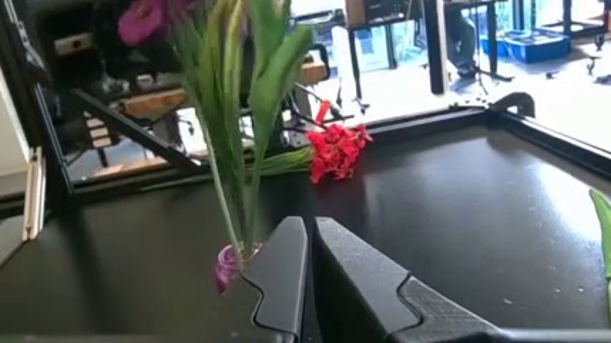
Q1. If the arm jogs its gripper a bit to the right in the camera image, does that move it away from or toward the long leaf @ column 608, row 218?
A1. Toward

Q2. If this image were displayed normally, would the long leaf @ column 608, row 218 show up on the left or right half?
A2. Right

